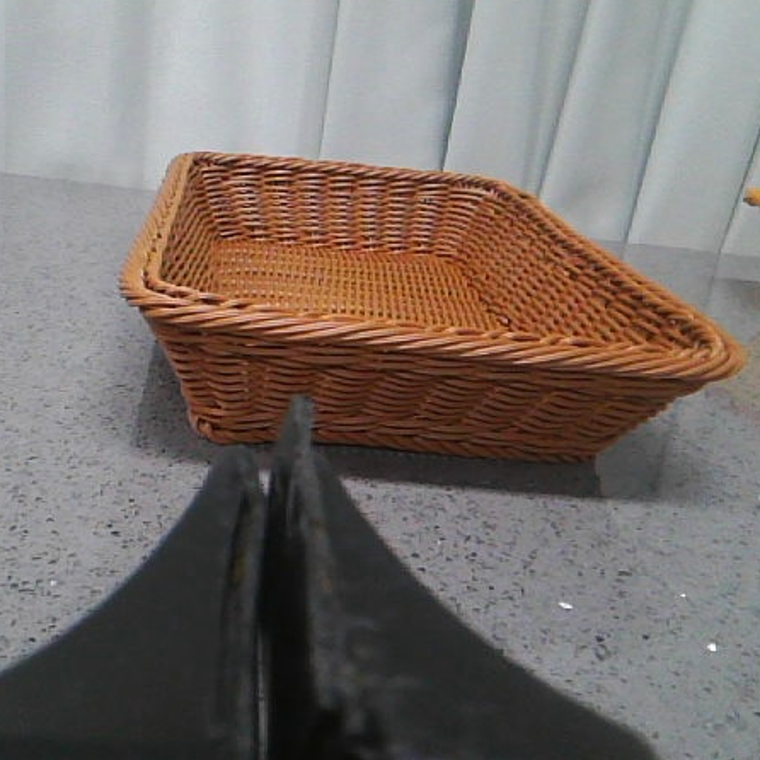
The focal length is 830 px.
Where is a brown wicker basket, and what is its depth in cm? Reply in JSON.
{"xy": [414, 375], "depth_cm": 30.7}
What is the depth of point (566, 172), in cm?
78.4
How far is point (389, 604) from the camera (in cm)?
7.7
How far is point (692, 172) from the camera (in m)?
0.79
